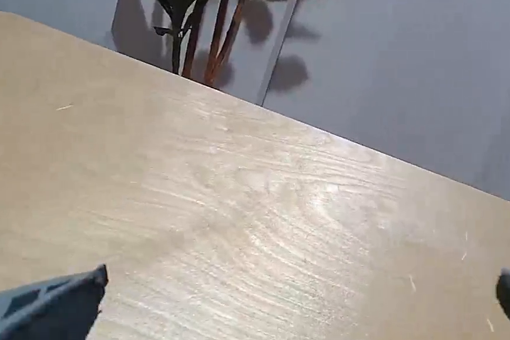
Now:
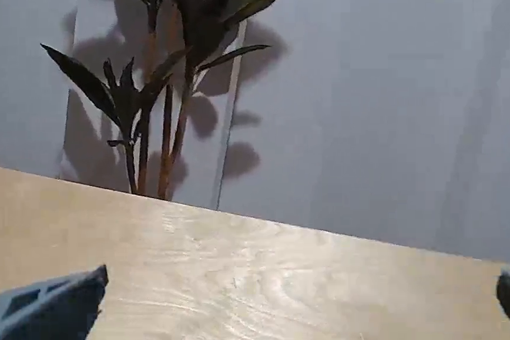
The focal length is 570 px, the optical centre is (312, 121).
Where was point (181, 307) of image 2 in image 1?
[200, 204]
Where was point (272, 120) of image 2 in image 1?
[330, 37]
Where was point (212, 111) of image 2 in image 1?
[269, 18]
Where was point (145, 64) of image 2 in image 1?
out of view
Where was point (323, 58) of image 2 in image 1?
out of view
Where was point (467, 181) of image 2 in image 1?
out of view
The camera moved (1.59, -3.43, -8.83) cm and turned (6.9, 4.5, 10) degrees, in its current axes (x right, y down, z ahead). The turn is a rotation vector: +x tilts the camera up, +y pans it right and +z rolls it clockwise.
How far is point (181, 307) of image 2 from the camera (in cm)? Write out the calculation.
In image 1: (200, 204)
Lens distortion: small
Corrected for the turn = (200, 204) rotated by (-6.9, -4.5, -10) degrees = (172, 301)
Parallax in x = 172 − 181 = -9 px, too small to triangulate
Depth ≈ 42.3 cm
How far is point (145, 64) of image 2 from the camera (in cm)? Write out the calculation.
In image 1: out of view, so can't triangulate
Depth ≈ 168.0 cm
